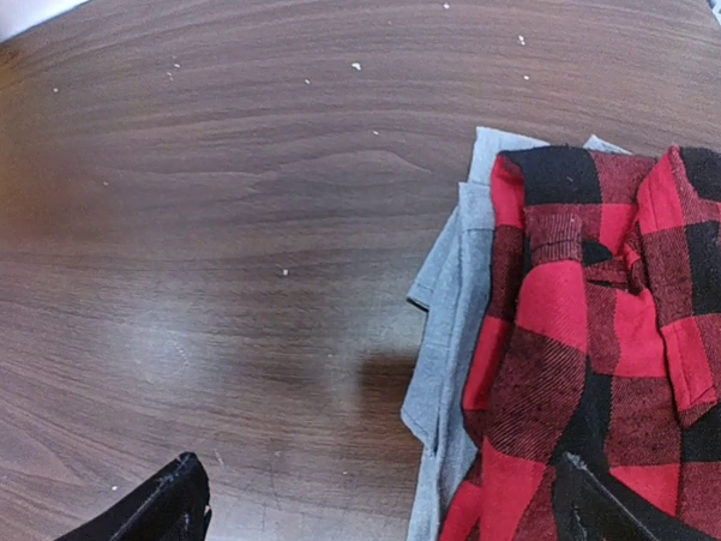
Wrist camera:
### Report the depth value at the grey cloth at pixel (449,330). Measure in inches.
The distance between the lens and the grey cloth at pixel (449,330) is 6 inches.

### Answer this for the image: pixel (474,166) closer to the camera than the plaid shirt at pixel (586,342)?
no

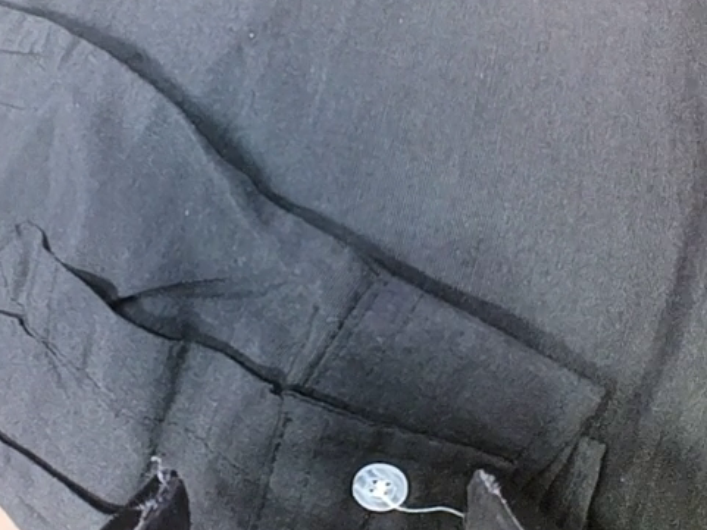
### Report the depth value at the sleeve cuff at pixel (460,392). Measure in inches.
The distance between the lens and the sleeve cuff at pixel (460,392) is 4 inches.

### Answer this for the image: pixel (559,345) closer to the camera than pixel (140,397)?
yes

